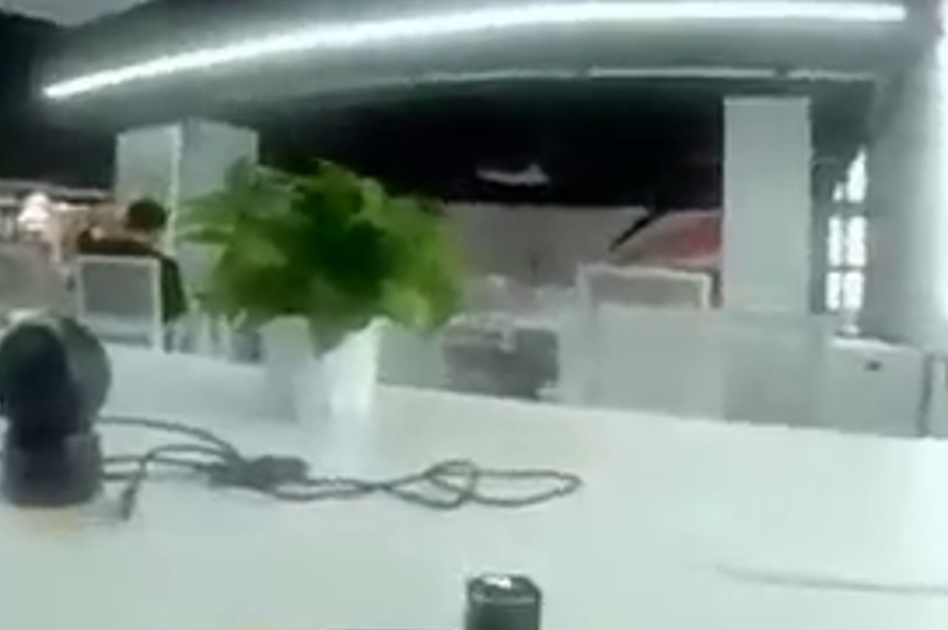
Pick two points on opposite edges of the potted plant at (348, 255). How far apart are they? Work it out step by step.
Actual size ≈ 24.4 cm
Edges: (254, 327), (419, 202)
Size in the image = √((419 - 254)² + (327 - 202)²) = 207 px
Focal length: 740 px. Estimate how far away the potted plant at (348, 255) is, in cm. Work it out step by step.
Depth = focal length × actual size / size in the image = 740 × 24.4 / 207 = 87.2 cm
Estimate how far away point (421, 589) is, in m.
0.419
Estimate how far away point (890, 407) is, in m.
2.428
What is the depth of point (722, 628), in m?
0.359
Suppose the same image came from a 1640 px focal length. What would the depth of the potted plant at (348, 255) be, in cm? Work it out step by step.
Depth = focal length × actual size / size in the image = 1640 × 24.4 / 207 = 193.3 cm
